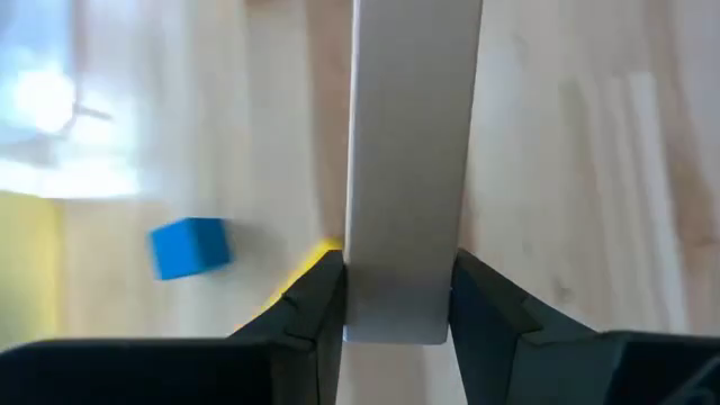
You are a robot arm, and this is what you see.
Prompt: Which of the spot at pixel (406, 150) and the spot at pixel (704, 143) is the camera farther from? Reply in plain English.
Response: The spot at pixel (704, 143).

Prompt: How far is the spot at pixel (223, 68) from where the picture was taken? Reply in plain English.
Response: That's 23.9cm.

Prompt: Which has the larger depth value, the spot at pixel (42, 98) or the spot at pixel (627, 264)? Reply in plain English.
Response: The more distant is the spot at pixel (42, 98).

